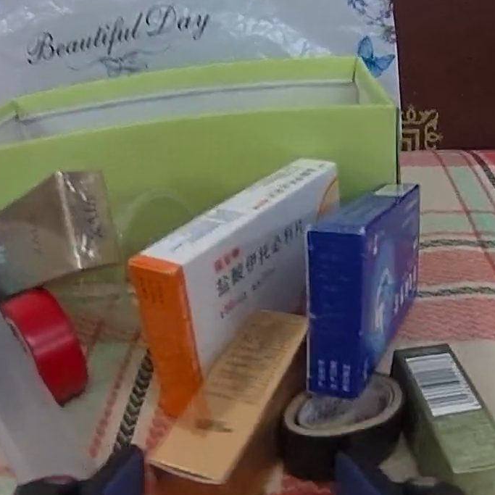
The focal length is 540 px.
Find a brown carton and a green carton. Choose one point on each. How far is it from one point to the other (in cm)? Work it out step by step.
Brown carton: at (214, 462), depth ≈ 14.5 cm
Green carton: at (198, 134), depth ≈ 24.0 cm
Offset across the image ≈ 12.7 cm
Depth offset = 24.0 − 14.5 = 9.5 cm
Total distance = √(offset across the image² + depth offset²) = √(12.7² + 9.5²) = 15.9 cm
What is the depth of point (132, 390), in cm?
21.9
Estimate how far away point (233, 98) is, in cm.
37.4
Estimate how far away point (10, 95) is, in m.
0.45
